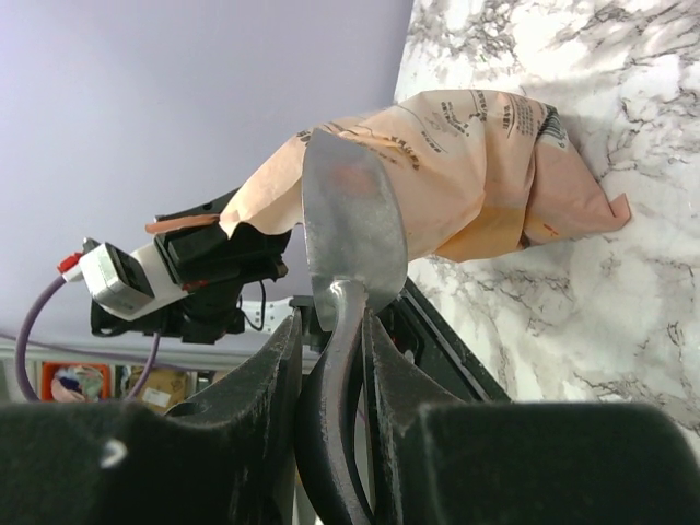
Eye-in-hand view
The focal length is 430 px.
Comparing pixel <432, 398> with the metal scoop at <350, 230>, the nearer to the camera is pixel <432, 398>.
The range from the camera to pixel <39, 213> is 74.5 centimetres.
From the viewpoint of this photo, pixel <271, 442> is 8.6 centimetres away.
Comparing how far pixel <511, 222> and pixel <584, 445> are from the camera, the nearer is pixel <584, 445>.
